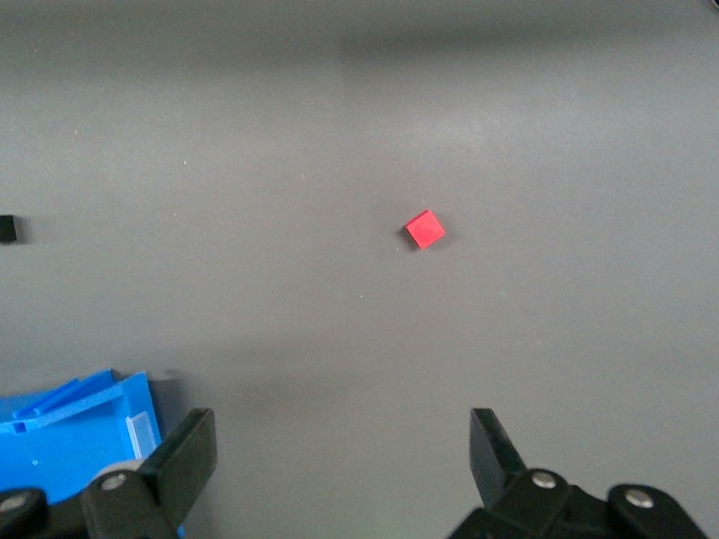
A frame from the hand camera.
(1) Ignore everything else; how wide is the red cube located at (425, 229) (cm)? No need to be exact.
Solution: 4 cm
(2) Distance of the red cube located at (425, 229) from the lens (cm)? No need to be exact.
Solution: 54 cm
